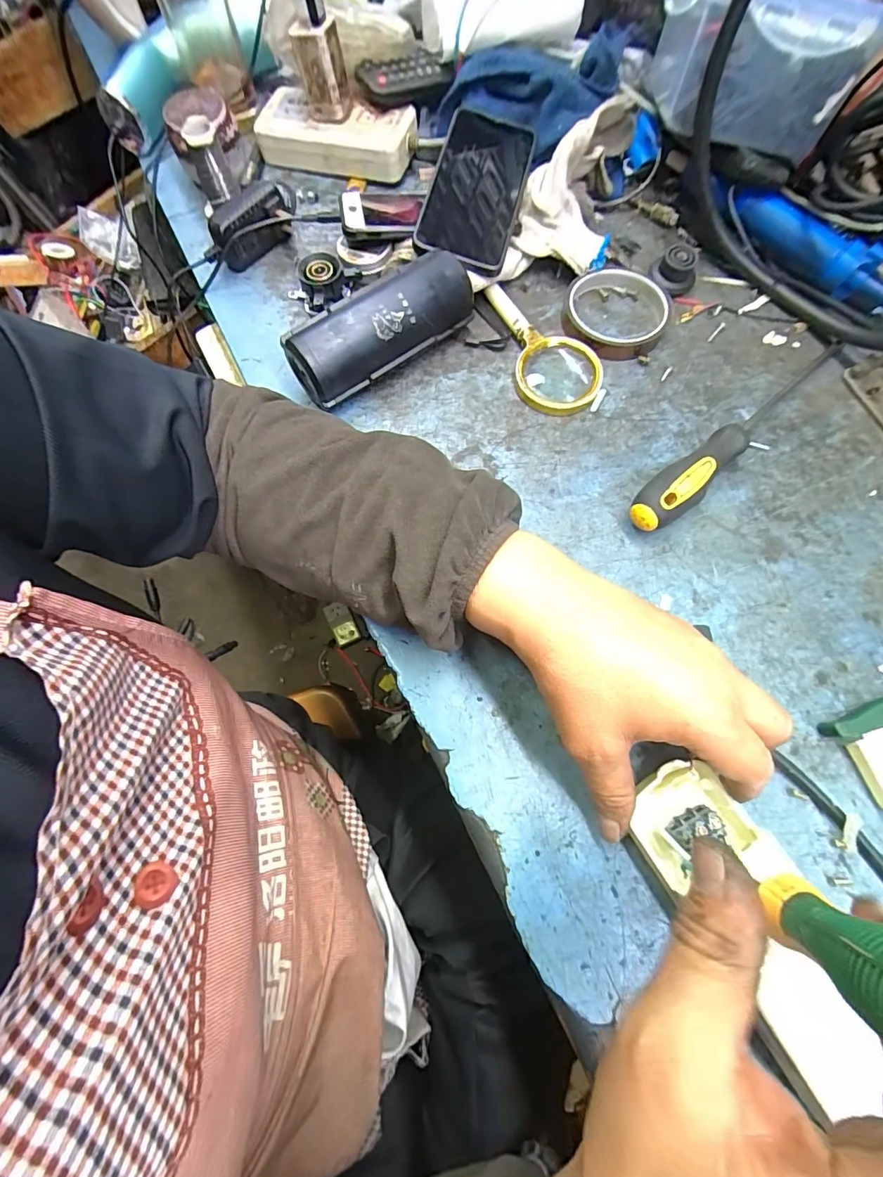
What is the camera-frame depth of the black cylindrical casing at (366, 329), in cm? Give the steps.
Edge pixels: (295, 377), (467, 273)
Real span across the view ≈ 16.0 cm
Span in pixels = √((467 - 295)² + (377 - 273)²) = 201 px
Focal length ≈ 450 px
Depth = focal length × real span / span in pixels = 450 × 16.0 / 201 = 35.8 cm
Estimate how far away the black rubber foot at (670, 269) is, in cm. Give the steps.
Edge pixels: (694, 248), (663, 289)
Real span across the view ≈ 4.6 cm
Span in pixels = √((694 - 663)² + (289 - 248)²) = 51 px
Depth = focal length × real span / span in pixels = 450 × 4.6 / 51 = 40.6 cm
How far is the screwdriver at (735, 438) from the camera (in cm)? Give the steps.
Edge pixels: (628, 518), (839, 351)
Real span across the view ≈ 20.1 cm
Span in pixels = √((839 - 628)² + (518 - 351)²) = 269 px
Depth = focal length × real span / span in pixels = 450 × 20.1 / 269 = 33.6 cm
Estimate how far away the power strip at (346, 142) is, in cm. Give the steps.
Edge pixels: (254, 124), (412, 151)
Real span across the view ≈ 15.5 cm
Span in pixels = √((412 - 254)² + (151 - 124)²) = 160 px
Depth = focal length × real span / span in pixels = 450 × 15.5 / 160 = 43.6 cm
